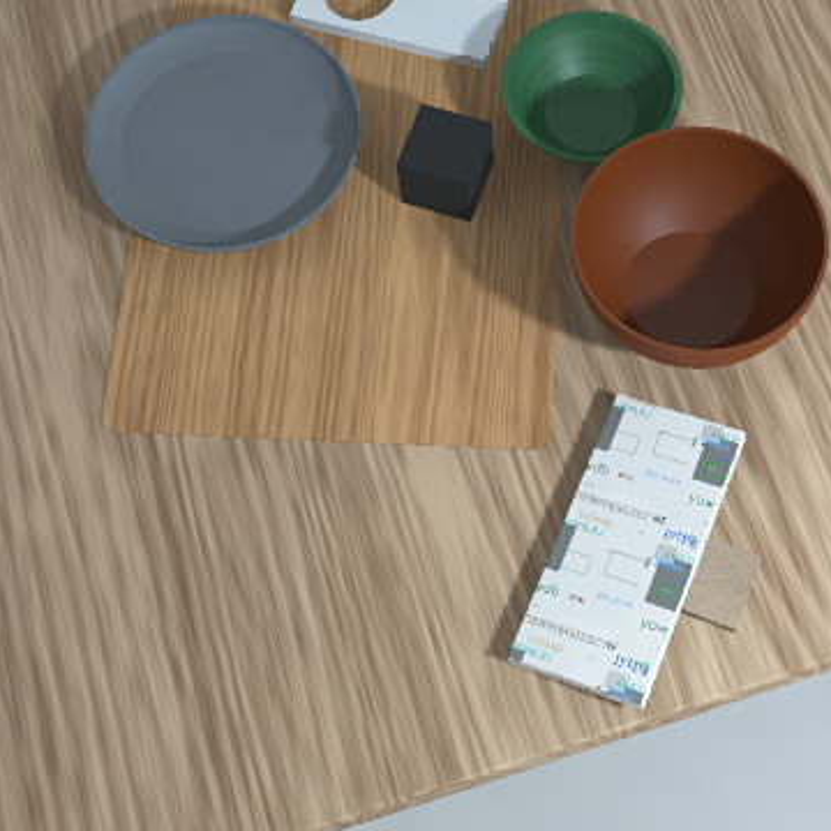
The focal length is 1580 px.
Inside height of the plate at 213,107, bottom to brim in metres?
0.011
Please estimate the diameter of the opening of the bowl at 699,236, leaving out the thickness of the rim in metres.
0.127
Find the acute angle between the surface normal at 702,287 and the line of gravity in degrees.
0
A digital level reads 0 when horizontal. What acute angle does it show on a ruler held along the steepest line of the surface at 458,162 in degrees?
0
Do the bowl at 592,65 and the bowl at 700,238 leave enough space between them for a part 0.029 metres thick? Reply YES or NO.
NO
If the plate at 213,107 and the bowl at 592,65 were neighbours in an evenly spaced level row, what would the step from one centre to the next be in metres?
0.209
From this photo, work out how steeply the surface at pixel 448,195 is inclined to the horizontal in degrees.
90
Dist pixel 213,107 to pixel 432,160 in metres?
0.147
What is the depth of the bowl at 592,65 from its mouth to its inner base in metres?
0.028
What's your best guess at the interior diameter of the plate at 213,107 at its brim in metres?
0.152
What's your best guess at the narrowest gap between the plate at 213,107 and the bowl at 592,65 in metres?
0.082
